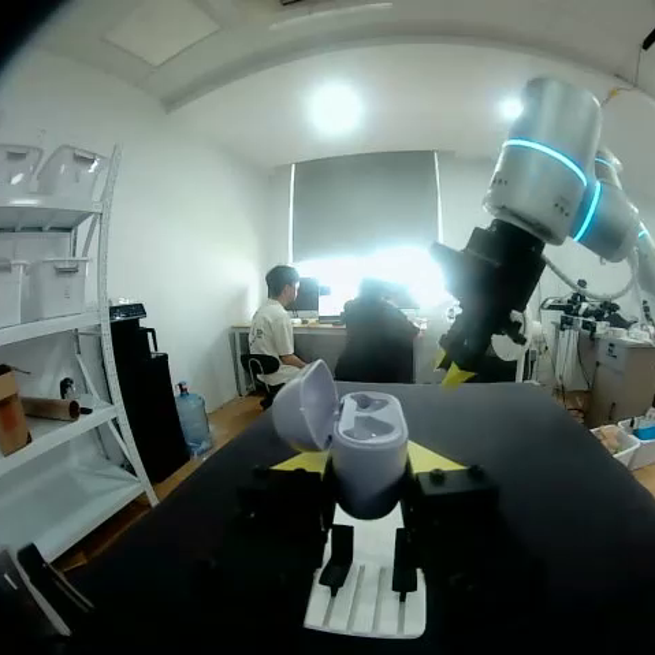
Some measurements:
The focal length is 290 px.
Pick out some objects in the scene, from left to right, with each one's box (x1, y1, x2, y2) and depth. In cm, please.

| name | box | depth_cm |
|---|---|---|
| black water dispenser | [109, 304, 189, 483] | 118.1 |
| blue water jug | [175, 382, 211, 457] | 151.7 |
| black office chair | [241, 353, 280, 409] | 180.0 |
| computer monitor | [293, 278, 320, 316] | 272.4 |
| computer monitor | [387, 283, 418, 310] | 278.6 |

